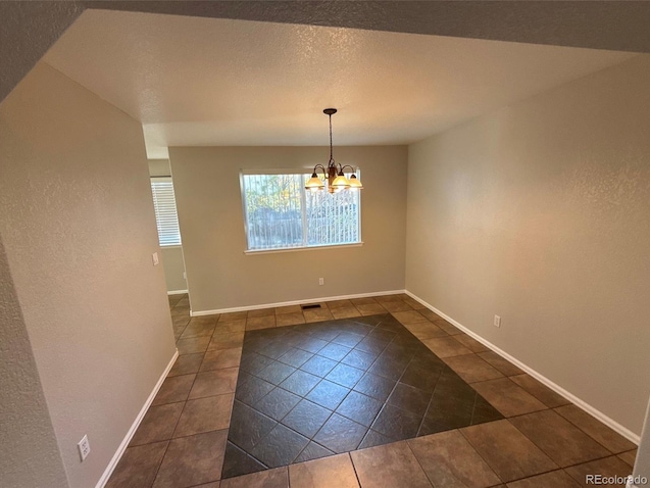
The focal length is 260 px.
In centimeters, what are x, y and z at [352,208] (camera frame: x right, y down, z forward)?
(44, -56, 422)

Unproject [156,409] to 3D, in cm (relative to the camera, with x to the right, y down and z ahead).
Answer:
(-138, 136, 216)

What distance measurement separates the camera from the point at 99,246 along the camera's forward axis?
1.70 m

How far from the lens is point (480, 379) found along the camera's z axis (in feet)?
7.76

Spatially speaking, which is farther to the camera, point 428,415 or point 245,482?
point 428,415

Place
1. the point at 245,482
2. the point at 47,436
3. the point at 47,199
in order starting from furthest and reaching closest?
the point at 245,482 → the point at 47,199 → the point at 47,436

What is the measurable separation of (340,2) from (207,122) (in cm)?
212

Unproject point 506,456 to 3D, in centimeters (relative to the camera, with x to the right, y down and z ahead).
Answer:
(114, 134, 165)

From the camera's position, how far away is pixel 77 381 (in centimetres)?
143

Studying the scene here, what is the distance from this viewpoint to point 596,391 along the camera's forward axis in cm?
191

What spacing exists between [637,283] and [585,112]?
3.87ft

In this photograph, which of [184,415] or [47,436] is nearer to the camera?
[47,436]

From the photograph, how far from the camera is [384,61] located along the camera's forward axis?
1.51 metres

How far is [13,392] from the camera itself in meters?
0.75

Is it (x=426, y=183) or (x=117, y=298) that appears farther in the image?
(x=426, y=183)

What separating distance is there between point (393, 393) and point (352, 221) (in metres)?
2.61

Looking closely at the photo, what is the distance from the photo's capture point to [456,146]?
122 inches

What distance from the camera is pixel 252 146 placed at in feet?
12.2

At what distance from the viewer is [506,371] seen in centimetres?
247

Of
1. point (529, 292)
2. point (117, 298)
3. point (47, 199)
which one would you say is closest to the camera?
point (47, 199)

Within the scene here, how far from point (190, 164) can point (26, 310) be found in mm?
2863

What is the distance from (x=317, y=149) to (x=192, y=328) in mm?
3063

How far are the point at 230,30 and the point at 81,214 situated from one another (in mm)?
1333
